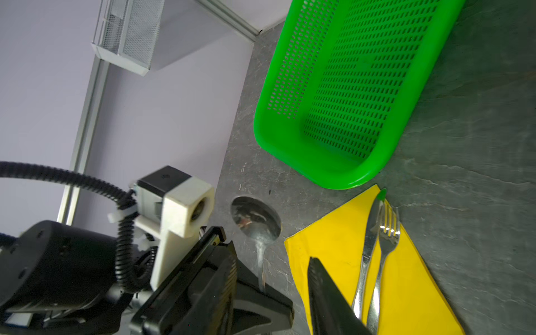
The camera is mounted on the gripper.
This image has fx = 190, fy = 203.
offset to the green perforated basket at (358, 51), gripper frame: Right: 15.5 cm, up: 9.9 cm, forward: 30.8 cm
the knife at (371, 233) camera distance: 26.2 cm
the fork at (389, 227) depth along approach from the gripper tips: 12.0 cm
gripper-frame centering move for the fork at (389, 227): Right: 15.7 cm, down: 9.6 cm
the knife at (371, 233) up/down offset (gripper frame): Down: 11.4 cm
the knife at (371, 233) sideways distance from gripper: Right: 14.1 cm
